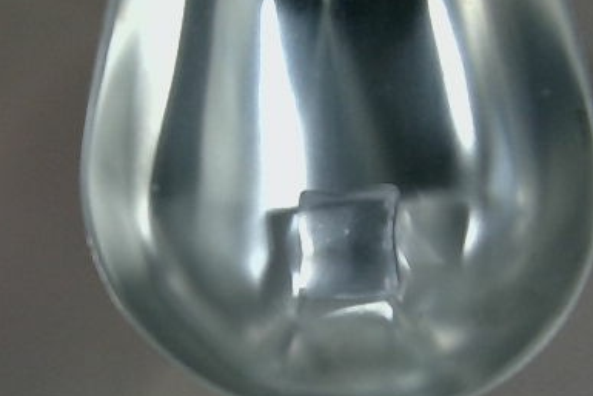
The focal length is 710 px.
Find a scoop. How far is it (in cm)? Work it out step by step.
Location: (345, 167)
Edge pixels: (119, 305), (572, 305)
Apparent span = 572 - 119 = 453 px
Physical span: about 8.7 cm
Distance = focal length * physical span / apparent span = 710 * 8.7 / 453 = 13.6 cm
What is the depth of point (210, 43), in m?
0.147
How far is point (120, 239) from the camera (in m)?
0.134
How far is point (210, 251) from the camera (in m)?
0.136
